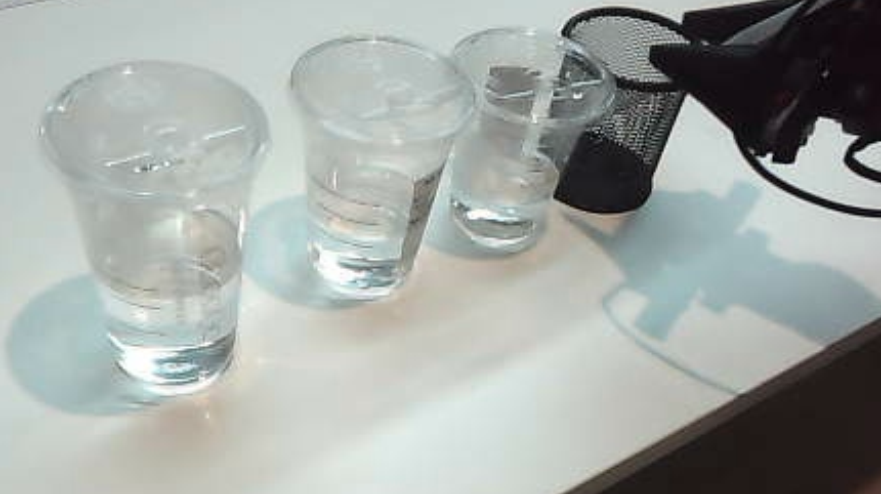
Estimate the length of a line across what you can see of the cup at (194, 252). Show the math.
Real size: about 15.5 cm
Edge pixels: (130, 61), (230, 358)
Size in pixels = sqrt((230 - 130)^2 + (358 - 61)^2) = 313 px
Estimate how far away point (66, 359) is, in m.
0.499
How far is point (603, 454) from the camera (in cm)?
49.5
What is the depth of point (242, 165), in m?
0.393
